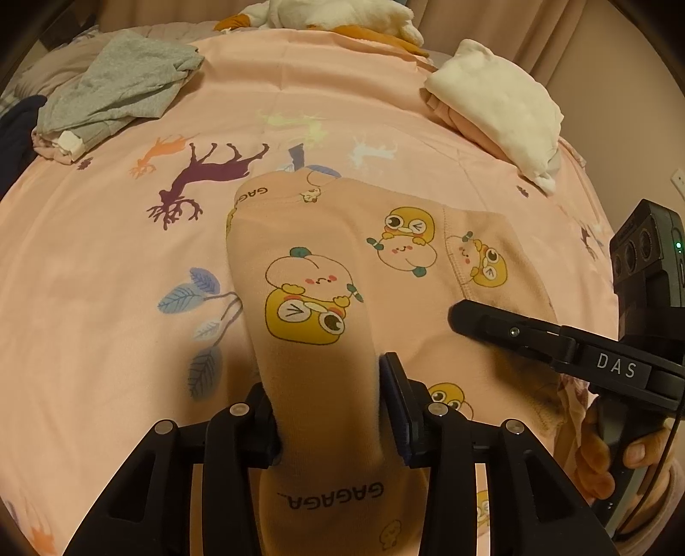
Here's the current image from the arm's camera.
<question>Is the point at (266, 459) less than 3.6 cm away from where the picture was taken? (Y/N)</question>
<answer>N.</answer>
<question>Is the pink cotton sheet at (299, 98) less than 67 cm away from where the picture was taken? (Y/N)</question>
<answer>Y.</answer>
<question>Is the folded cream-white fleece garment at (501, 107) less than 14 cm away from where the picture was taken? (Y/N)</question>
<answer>N.</answer>
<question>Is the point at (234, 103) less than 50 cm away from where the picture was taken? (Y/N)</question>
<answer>Y.</answer>
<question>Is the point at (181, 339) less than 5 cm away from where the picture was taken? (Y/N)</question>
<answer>N.</answer>
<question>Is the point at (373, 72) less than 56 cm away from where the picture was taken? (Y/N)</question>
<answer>Y.</answer>
